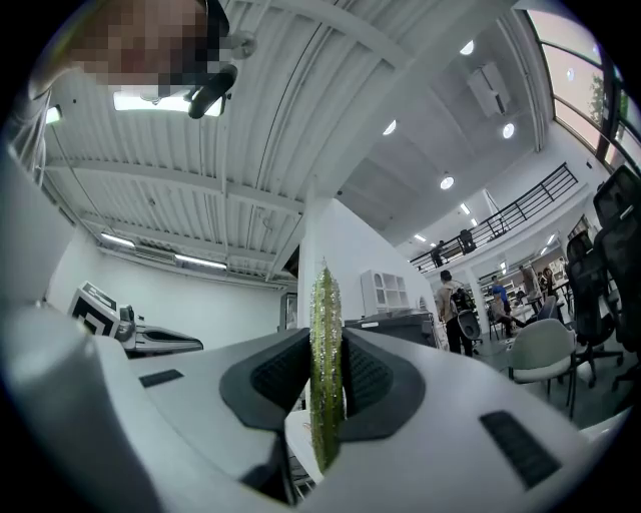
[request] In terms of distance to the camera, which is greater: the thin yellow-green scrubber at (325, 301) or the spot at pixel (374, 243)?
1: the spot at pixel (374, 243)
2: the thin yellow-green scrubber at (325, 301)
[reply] 1
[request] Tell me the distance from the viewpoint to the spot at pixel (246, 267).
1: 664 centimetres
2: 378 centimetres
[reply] 2
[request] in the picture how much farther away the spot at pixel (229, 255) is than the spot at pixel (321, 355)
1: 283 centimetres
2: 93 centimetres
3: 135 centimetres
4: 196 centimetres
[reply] 1
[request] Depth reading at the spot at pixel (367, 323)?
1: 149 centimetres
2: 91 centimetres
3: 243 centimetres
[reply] 2
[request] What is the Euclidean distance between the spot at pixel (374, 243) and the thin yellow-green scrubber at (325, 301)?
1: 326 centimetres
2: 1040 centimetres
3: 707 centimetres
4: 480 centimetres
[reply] 1
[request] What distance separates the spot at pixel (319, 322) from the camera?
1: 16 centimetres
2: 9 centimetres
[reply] 2
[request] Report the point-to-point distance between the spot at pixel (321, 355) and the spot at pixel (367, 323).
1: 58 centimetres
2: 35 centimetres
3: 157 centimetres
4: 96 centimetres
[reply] 4
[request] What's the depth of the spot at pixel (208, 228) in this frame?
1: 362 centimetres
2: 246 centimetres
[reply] 2
